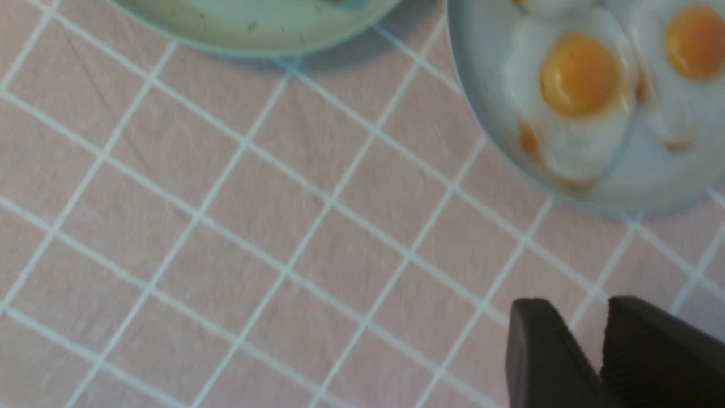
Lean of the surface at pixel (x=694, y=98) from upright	88 deg
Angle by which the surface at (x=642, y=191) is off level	1 deg
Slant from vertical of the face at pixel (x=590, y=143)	88 deg
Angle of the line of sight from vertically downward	9 deg
